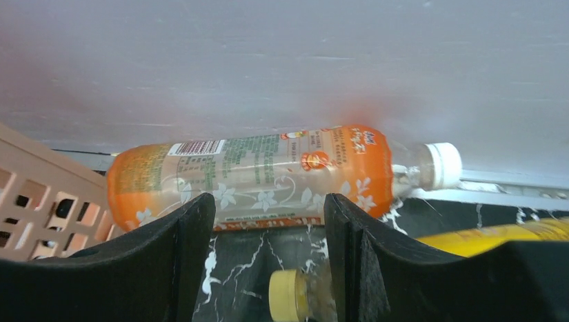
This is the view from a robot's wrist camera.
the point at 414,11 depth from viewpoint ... 12.6 centimetres
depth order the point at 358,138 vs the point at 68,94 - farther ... the point at 68,94
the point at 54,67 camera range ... 18.5 centimetres
